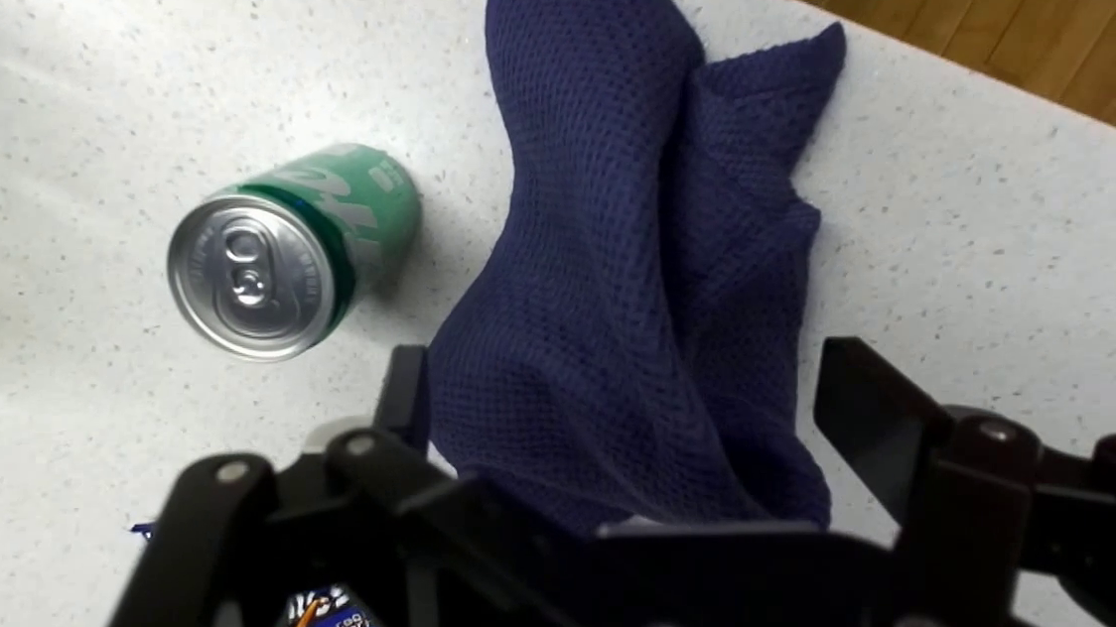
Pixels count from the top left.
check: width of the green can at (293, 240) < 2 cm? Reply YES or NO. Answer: NO
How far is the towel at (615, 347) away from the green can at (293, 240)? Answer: approximately 12.0 cm
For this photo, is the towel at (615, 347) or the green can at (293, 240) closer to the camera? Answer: the green can
